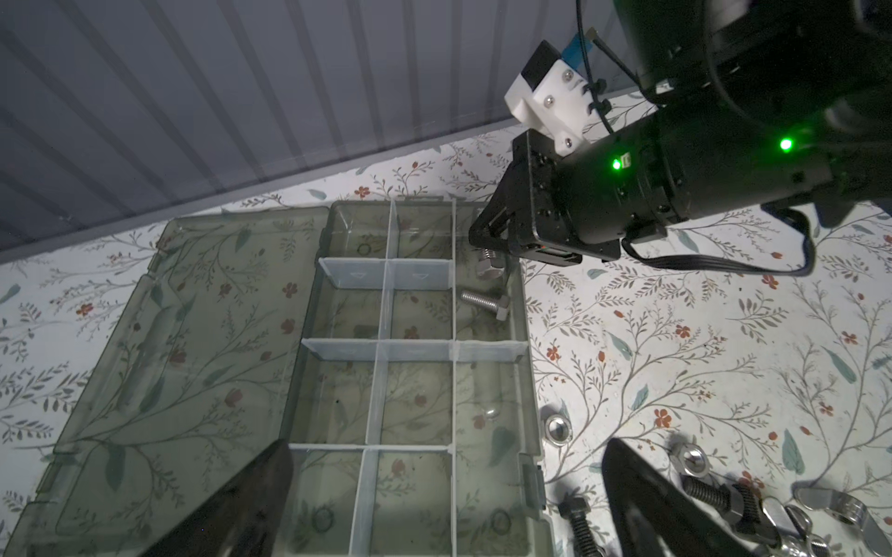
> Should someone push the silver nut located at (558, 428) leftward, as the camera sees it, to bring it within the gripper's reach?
yes
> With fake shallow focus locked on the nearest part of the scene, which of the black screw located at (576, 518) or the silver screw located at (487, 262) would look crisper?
the black screw
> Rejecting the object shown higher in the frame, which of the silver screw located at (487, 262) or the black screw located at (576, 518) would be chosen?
the black screw
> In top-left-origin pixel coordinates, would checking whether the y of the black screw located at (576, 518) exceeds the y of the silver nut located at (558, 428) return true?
yes
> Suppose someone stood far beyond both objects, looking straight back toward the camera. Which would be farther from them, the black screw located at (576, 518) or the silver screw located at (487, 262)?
the black screw
